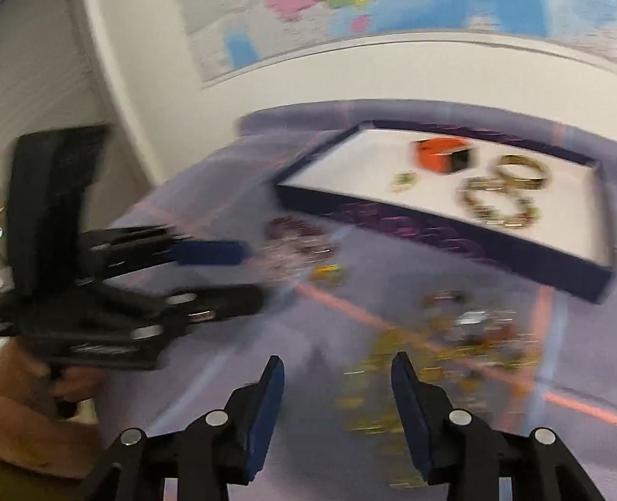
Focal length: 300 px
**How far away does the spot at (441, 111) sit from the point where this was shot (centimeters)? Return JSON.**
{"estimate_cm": 35}

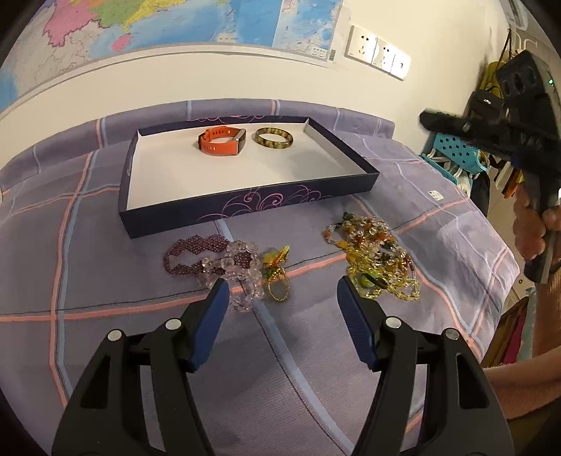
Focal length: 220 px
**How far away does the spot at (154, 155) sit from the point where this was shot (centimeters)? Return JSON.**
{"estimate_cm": 24}

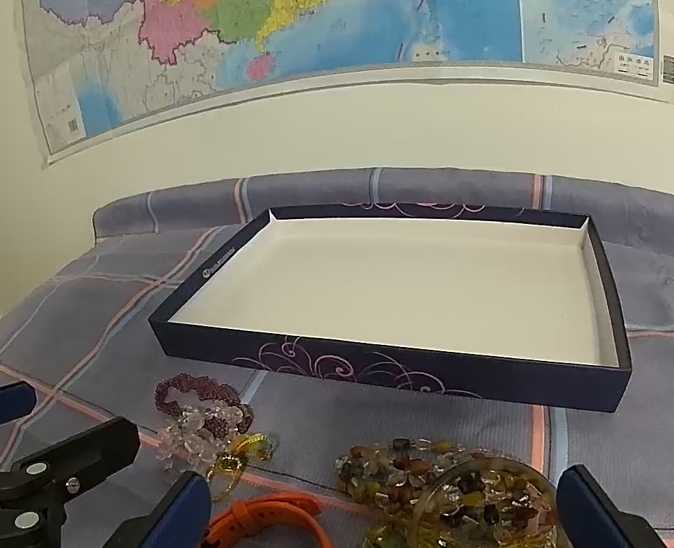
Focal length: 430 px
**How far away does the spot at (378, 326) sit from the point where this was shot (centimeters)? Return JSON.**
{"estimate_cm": 27}

